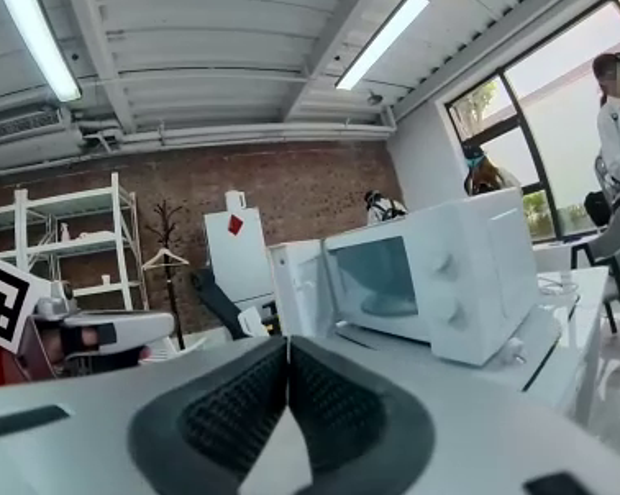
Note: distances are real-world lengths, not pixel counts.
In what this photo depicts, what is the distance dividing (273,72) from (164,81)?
1.107 meters

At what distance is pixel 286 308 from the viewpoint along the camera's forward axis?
14.85 inches

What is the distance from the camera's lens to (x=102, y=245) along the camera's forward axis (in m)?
1.842

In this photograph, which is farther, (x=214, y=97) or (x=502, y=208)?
(x=214, y=97)

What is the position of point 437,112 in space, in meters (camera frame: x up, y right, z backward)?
(1.790, 1.774, -2.904)

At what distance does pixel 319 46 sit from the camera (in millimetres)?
1861

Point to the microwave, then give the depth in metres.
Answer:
(427, 274), 0.381 metres

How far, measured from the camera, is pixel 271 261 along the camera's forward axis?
381 mm

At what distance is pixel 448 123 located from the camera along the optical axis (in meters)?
2.908

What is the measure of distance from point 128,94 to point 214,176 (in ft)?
4.295

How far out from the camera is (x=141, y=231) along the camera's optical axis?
2342 mm

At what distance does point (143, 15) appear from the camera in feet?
3.577

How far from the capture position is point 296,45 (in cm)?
186.0

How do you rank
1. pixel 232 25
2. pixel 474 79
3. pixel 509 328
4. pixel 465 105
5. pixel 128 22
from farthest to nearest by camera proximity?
pixel 465 105 → pixel 474 79 → pixel 232 25 → pixel 128 22 → pixel 509 328

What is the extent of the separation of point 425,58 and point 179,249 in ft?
11.932

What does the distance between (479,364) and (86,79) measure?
2.969 meters

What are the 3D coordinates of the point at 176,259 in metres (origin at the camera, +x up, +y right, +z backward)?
(-0.136, -1.233, -2.115)

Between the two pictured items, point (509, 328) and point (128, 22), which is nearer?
point (509, 328)
